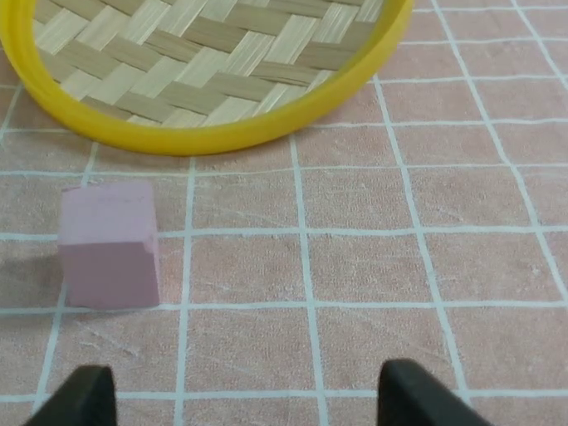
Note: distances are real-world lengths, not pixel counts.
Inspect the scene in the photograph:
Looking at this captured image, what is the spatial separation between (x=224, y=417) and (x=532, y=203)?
167 millimetres

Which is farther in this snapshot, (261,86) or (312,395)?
(261,86)

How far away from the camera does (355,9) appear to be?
0.376 metres

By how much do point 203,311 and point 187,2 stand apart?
213mm

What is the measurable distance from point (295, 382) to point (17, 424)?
0.307ft

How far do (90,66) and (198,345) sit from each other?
0.642 feet

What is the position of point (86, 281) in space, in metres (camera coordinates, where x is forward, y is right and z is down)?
(0.270, -0.072, 0.025)

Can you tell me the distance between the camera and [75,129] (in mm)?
362

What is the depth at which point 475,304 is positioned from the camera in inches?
11.29

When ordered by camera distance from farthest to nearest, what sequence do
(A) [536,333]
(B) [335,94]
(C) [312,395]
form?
1. (B) [335,94]
2. (A) [536,333]
3. (C) [312,395]

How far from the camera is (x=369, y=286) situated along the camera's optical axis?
0.960 ft

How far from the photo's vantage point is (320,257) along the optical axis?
11.94 inches

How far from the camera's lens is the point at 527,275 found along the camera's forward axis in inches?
11.77

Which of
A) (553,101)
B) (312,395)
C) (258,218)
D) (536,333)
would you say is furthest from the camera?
(553,101)

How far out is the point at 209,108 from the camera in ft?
1.172

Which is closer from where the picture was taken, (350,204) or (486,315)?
(486,315)

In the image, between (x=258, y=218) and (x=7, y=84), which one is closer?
(x=258, y=218)

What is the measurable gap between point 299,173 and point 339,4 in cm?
9.7

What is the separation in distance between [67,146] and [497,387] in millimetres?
220

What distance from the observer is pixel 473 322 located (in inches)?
11.03

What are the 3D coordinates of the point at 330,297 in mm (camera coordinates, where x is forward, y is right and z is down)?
(287, 18, 32)

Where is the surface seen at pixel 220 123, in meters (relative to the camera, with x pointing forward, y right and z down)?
(0.350, -0.030, -0.042)

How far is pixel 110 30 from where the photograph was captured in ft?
1.369
